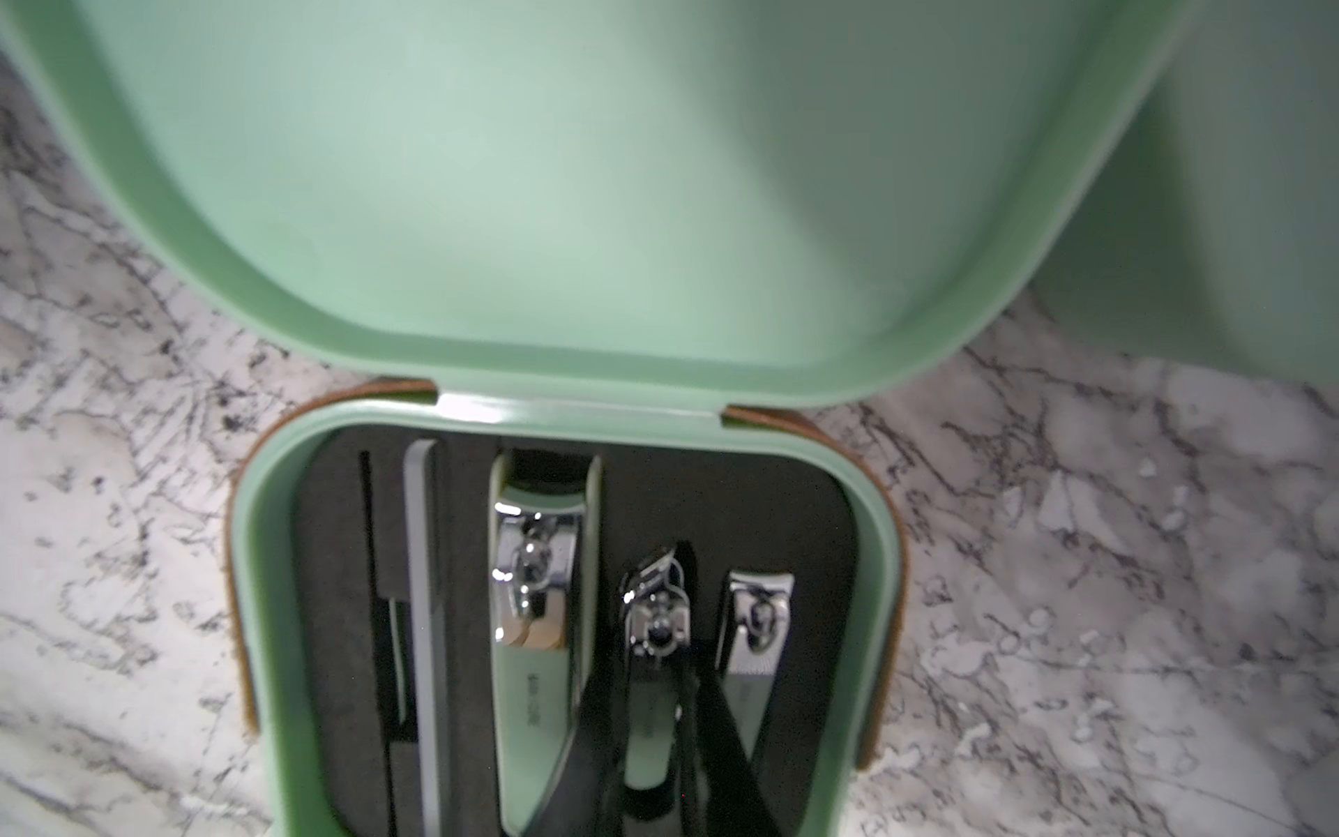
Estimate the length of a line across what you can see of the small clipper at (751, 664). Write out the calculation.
Physical size: about 1.1 cm
Opposite edges: (716, 660), (778, 667)
Size in the image = sqrt((778 - 716)^2 + (667 - 660)^2) = 62 px
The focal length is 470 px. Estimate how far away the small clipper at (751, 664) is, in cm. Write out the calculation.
Distance = focal length * physical size / size in the image = 470 * 1.1 / 62 = 8.3 cm
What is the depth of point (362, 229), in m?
0.052
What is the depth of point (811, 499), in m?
0.077
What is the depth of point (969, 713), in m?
0.109
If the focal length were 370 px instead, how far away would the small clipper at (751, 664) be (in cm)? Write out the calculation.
Distance = focal length * physical size / size in the image = 370 * 1.1 / 62 = 6.6 cm
